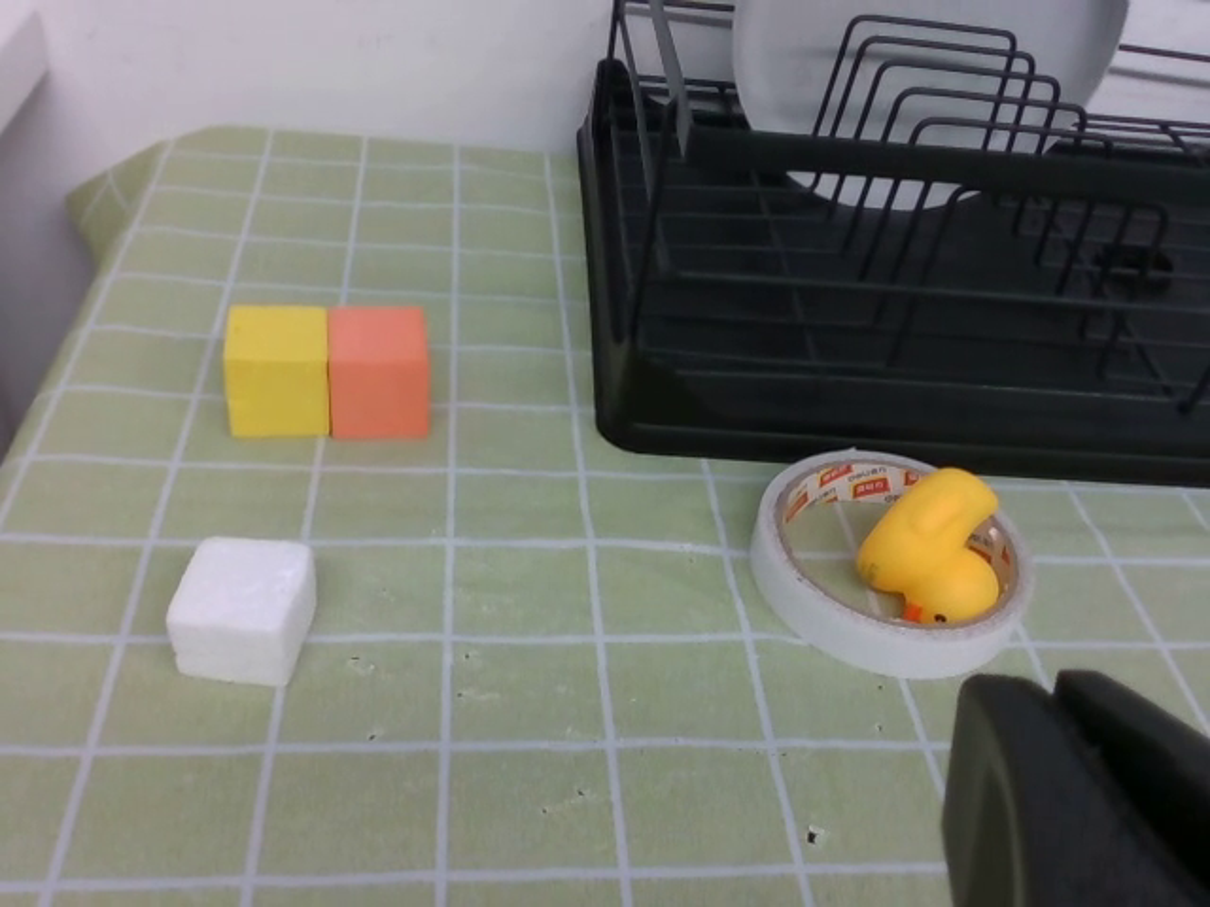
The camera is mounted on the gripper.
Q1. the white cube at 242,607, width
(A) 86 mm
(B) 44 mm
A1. (B)

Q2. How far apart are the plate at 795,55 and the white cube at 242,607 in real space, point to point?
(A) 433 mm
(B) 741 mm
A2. (A)

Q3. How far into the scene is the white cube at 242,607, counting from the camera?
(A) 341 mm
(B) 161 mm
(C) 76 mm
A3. (A)

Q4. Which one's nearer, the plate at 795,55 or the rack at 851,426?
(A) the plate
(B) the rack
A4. (B)

